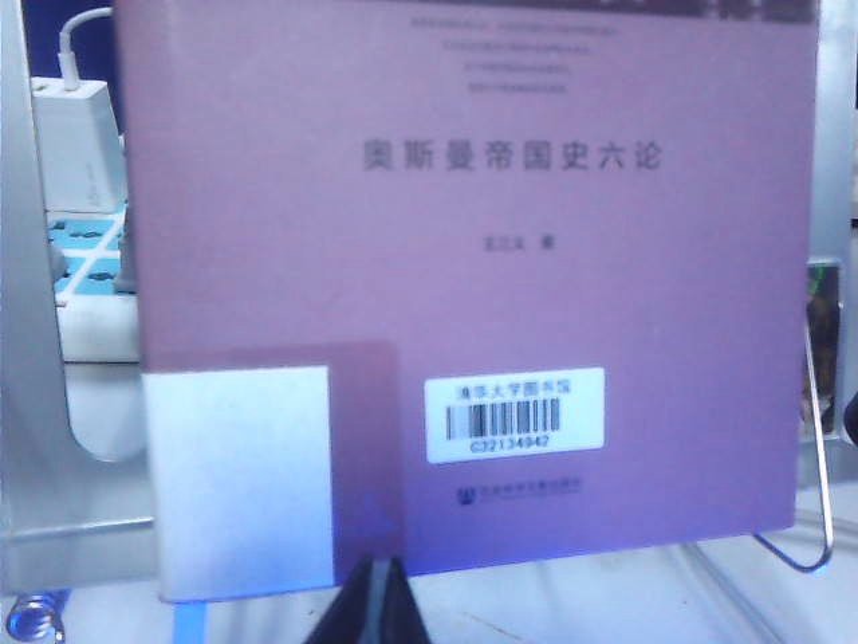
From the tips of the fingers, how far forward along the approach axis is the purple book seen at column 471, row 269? Around 5.2cm
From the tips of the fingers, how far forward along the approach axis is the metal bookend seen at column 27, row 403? Around 6.5cm
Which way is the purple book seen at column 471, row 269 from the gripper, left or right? Right
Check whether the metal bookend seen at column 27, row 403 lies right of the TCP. Nope
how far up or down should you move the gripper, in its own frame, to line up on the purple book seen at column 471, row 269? Up: 2.8cm
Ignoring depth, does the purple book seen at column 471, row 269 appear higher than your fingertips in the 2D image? Yep
